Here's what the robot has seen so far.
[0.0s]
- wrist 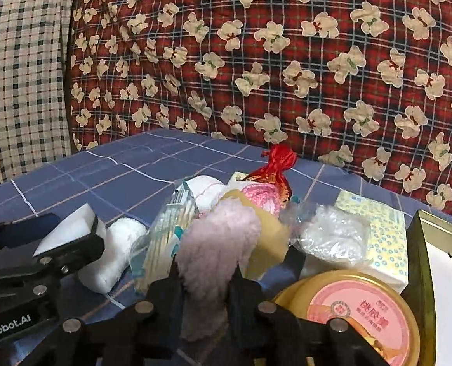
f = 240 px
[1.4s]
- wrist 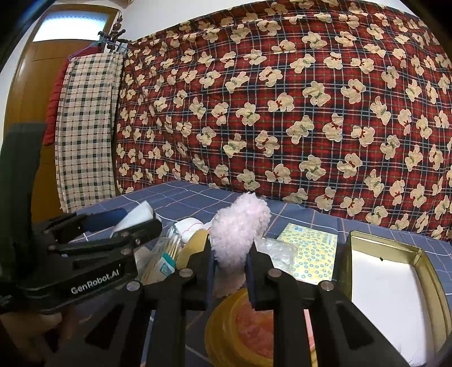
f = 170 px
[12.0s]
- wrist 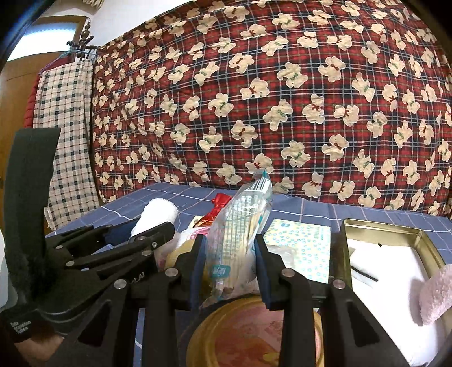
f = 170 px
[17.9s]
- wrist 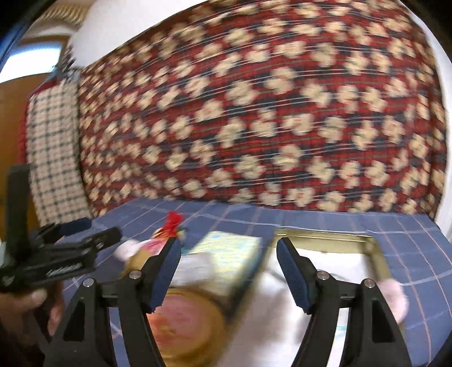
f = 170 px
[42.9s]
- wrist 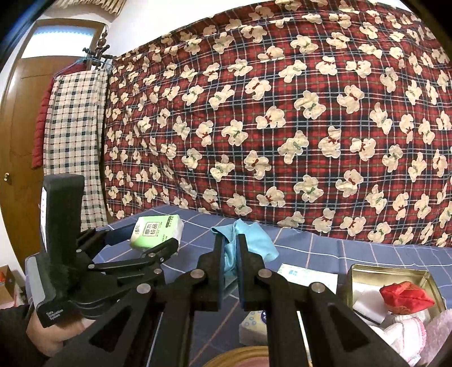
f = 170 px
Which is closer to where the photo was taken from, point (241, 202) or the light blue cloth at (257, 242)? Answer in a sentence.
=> Depth-wise, of point (241, 202) and the light blue cloth at (257, 242), the nearer is the light blue cloth at (257, 242).
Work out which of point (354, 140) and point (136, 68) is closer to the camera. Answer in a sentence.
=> For point (354, 140) versus point (136, 68), closer to the camera is point (354, 140).
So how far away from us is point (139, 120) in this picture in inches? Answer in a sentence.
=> Point (139, 120) is at a depth of 23.6 in.
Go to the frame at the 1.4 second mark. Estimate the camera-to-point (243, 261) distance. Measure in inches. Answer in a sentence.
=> From where the picture was taken, point (243, 261) is about 4.0 in away.
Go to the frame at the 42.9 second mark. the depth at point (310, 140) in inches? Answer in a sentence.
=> Looking through the camera, point (310, 140) is about 14.4 in away.
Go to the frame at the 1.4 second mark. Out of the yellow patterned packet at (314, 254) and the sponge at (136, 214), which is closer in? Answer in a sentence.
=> When the yellow patterned packet at (314, 254) and the sponge at (136, 214) are compared by distance to the camera, the closer is the sponge.
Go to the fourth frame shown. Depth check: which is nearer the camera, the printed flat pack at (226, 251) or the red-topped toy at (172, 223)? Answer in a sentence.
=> Of the printed flat pack at (226, 251) and the red-topped toy at (172, 223), the camera is closer to the printed flat pack.
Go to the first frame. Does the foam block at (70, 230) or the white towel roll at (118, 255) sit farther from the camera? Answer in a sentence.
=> Of the foam block at (70, 230) and the white towel roll at (118, 255), the one with the larger depth is the white towel roll.
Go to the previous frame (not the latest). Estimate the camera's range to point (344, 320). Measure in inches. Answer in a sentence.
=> Point (344, 320) lies at roughly 5.6 in from the camera.
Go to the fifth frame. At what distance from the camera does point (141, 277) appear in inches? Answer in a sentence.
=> Looking through the camera, point (141, 277) is about 4.5 in away.
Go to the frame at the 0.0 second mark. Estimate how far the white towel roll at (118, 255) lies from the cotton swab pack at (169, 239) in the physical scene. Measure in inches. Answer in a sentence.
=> As the crow flies, the cotton swab pack at (169, 239) to the white towel roll at (118, 255) is 2.0 in.
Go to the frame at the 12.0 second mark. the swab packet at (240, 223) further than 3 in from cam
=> yes
